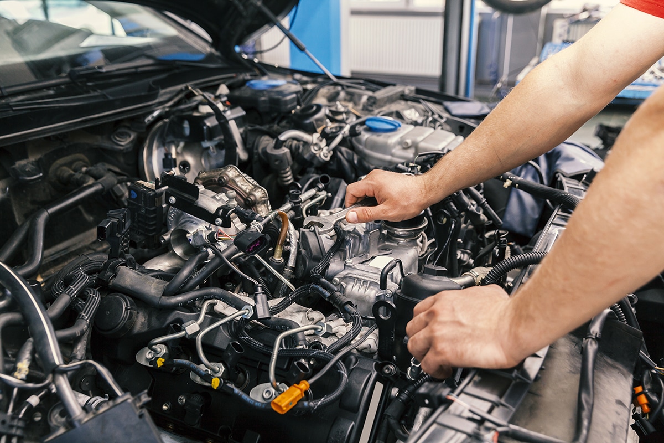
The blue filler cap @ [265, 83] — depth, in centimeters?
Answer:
147.2 cm
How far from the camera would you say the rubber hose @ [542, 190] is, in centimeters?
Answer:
115.1 cm
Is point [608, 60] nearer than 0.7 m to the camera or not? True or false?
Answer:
false
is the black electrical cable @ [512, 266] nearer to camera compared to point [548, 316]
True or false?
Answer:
false
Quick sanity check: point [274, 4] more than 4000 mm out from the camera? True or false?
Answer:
false
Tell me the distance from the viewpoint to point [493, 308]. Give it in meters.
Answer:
0.774 m
